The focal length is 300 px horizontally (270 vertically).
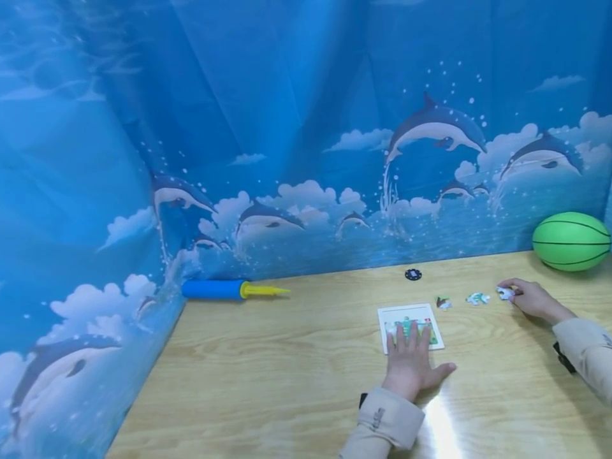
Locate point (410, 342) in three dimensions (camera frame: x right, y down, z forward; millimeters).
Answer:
(190, 228, 533)

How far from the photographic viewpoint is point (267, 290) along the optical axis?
0.721 m

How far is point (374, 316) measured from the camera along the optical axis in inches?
24.21

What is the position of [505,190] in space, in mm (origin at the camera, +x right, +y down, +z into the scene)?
(423, -92, 598)

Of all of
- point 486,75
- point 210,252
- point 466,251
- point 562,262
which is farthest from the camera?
point 210,252

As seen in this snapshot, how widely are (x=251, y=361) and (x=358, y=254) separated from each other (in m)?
0.336

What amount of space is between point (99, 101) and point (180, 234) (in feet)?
1.041

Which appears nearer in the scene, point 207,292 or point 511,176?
point 511,176

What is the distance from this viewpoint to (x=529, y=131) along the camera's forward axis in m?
0.532

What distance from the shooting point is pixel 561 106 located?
502 millimetres

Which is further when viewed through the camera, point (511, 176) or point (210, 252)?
point (210, 252)

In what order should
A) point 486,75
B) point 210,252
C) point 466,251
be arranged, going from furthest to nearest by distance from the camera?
point 210,252 > point 466,251 > point 486,75

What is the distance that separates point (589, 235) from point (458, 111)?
14.36 inches

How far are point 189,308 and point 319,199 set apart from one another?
0.428 m

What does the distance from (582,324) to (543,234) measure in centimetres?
24.8

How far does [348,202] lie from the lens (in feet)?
2.091

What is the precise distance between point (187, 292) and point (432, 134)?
0.672 metres

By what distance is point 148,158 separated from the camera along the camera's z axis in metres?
0.647

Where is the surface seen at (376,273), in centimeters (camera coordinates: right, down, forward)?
(17.0, 11.6, 71.5)

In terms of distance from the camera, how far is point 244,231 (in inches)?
27.71

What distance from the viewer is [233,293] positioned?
733 mm

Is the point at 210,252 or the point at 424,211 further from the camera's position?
the point at 210,252

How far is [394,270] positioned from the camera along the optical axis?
0.707 metres
